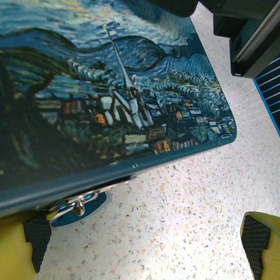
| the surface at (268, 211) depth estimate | 29 centimeters. |
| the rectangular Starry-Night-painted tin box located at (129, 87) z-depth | 6 centimeters. |
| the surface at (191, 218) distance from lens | 18 centimeters. |
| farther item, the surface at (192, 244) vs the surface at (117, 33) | The surface at (192, 244). |
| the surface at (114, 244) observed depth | 13 centimeters. |
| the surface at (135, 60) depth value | 7 centimeters. |
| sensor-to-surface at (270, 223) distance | 8 centimeters. |
